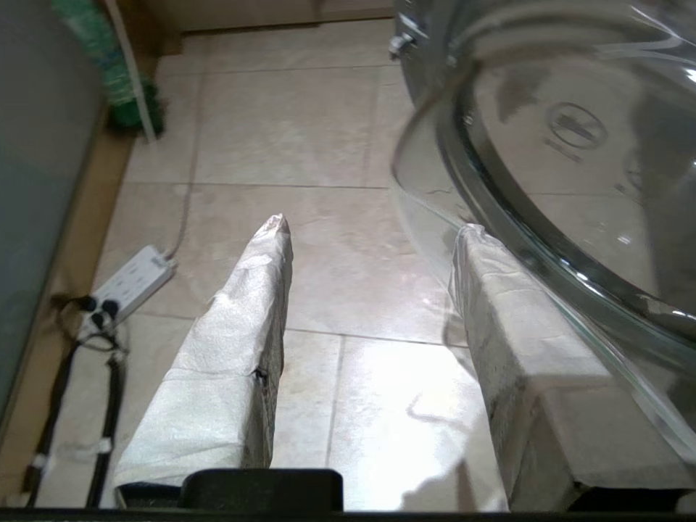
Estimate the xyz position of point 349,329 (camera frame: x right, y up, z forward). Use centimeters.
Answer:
(0.1, -13.9, 95.2)

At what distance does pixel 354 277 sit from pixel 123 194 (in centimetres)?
63.6

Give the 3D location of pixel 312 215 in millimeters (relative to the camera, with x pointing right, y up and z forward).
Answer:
(-81, 99, 1048)

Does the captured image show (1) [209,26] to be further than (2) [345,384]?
Yes

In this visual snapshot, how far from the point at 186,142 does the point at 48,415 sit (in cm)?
71.1

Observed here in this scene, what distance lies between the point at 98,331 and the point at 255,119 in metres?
0.621

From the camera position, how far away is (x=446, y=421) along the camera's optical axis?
862 mm

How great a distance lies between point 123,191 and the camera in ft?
3.836

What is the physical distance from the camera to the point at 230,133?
3.796 ft

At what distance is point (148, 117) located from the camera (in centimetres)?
114.4

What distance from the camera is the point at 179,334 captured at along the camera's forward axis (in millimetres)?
1018

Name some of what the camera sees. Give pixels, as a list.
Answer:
- open glass door [591, 182]

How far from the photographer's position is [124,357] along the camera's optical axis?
1.027 metres

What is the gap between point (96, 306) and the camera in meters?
1.057

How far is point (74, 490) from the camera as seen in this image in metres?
0.941

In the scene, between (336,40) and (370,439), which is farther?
(336,40)

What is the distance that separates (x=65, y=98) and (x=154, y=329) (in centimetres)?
54.0
